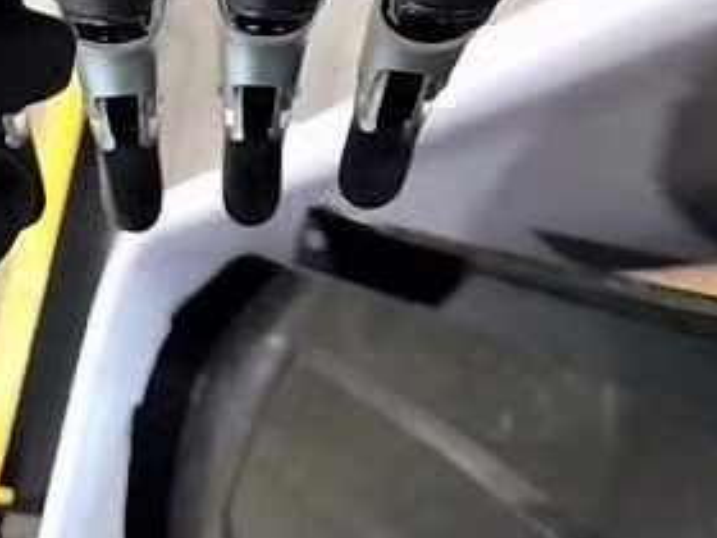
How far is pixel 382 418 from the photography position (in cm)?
19.3

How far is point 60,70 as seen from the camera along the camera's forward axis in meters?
0.064

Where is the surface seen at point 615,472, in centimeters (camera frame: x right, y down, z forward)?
(4.5, 3.7, 15.2)

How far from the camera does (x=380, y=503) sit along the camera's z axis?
18.6cm

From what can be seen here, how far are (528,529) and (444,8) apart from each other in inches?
3.84

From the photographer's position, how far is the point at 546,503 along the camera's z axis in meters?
0.159

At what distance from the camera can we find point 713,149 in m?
0.165

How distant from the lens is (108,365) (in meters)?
0.303

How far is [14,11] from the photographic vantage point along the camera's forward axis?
5.6cm

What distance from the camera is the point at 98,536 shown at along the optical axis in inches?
11.68

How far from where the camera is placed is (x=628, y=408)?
152 mm

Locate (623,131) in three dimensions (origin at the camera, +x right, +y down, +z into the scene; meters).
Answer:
(0.048, -0.025, 0.166)

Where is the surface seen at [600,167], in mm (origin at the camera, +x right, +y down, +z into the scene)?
(47, -20, 177)
